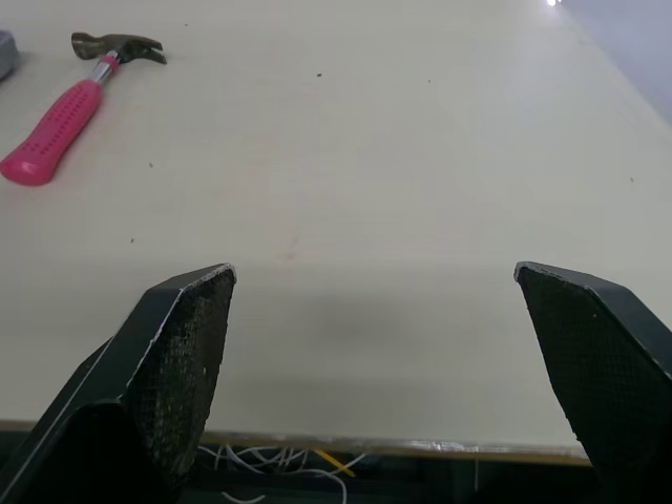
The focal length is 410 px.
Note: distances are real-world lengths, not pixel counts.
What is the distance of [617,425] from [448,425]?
0.274 feet

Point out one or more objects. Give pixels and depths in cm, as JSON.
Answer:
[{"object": "hammer", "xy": [63, 120], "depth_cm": 25.9}]

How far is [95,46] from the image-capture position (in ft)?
1.057

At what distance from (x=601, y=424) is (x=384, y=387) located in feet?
0.289

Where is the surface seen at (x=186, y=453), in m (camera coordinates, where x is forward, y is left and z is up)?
(0.070, 0.025, -0.034)

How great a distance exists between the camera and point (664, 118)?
30.0 centimetres

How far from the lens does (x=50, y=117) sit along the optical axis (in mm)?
256

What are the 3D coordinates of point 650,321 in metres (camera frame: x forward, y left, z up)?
(0.066, -0.051, -0.011)

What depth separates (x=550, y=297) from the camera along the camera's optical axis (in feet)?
0.283

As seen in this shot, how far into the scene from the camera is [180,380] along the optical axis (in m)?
0.069

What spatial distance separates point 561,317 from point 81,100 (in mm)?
310

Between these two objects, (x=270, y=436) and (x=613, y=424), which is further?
(x=270, y=436)

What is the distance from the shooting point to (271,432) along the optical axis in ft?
0.464

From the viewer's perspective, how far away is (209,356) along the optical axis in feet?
0.272

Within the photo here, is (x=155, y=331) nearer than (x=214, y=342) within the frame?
Yes

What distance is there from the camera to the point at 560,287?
0.082 metres
